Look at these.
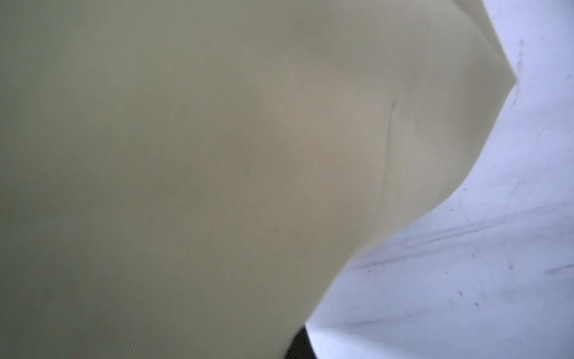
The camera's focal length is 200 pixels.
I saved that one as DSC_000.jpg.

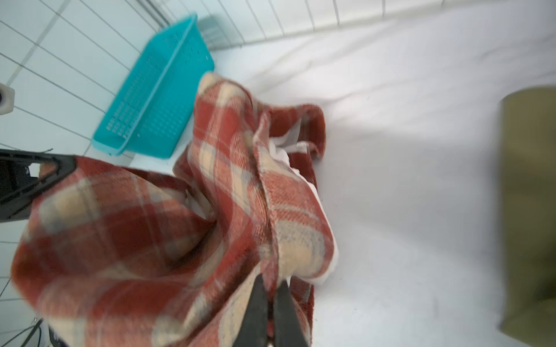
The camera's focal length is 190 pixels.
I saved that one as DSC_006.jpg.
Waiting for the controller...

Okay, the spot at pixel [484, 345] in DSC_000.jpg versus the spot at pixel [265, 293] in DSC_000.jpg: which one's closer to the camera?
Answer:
spot at pixel [265, 293] in DSC_000.jpg
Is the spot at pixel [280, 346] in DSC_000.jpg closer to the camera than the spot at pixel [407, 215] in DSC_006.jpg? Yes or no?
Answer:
Yes
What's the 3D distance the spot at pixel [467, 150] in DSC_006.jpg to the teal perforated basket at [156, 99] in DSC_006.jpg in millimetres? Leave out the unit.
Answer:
497
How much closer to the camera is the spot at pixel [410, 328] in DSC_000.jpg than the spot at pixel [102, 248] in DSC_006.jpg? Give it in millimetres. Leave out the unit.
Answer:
62
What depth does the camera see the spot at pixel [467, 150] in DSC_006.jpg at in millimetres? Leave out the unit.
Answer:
192
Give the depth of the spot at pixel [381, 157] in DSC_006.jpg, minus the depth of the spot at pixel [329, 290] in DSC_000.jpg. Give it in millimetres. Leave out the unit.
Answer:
86
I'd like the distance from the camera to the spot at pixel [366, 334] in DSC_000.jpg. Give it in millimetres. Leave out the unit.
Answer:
132
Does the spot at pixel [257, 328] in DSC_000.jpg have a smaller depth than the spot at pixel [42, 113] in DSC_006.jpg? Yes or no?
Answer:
Yes
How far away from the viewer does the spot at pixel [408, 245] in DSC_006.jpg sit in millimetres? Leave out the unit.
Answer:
188
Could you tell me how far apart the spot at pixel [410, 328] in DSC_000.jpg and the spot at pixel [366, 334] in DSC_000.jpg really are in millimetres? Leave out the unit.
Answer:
27
